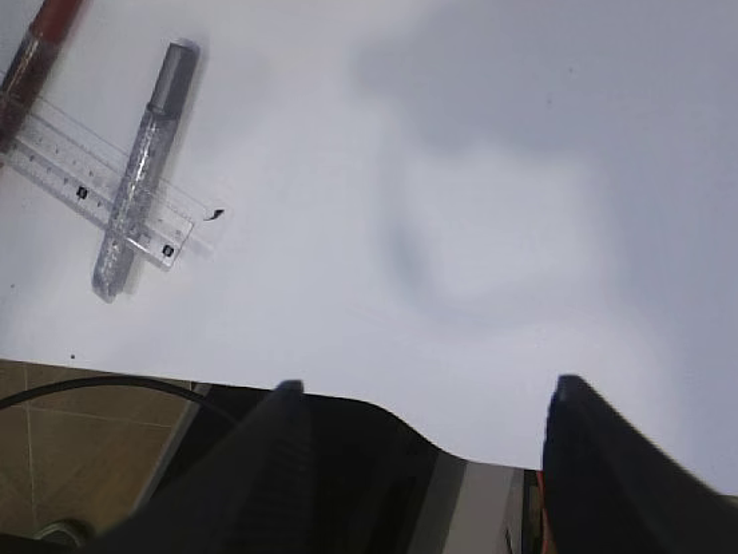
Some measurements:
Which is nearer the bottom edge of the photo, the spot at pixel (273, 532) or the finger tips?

The spot at pixel (273, 532).

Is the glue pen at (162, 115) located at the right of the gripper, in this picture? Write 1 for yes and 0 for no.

0

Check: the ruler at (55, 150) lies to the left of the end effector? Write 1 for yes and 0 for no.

1

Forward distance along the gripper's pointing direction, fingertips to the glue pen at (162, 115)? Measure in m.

0.207 m.

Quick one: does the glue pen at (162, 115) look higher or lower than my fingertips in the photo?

Higher.

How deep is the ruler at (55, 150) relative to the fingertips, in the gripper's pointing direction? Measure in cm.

22.1 cm.

